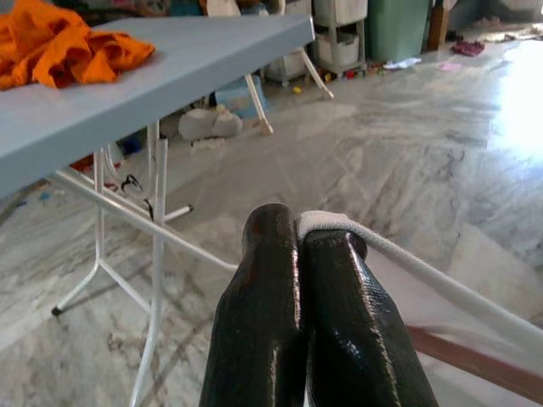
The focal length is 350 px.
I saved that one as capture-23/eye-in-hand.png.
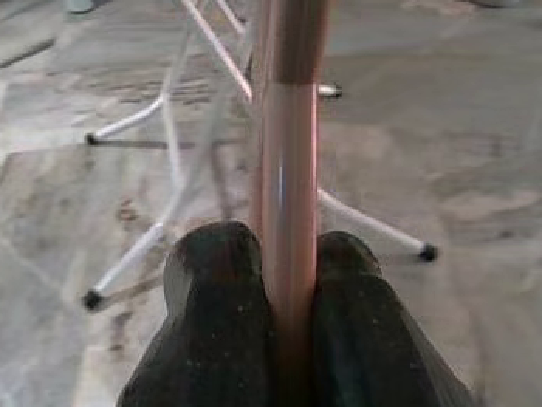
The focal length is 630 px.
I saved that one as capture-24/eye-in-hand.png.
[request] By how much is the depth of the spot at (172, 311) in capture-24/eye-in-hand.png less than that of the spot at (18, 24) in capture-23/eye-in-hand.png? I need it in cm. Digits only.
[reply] 45.6
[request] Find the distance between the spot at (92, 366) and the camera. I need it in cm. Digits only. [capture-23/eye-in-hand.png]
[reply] 97.3
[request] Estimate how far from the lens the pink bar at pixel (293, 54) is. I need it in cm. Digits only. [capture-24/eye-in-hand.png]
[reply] 7.0
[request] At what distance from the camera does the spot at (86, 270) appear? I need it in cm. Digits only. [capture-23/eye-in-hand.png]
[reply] 128.3
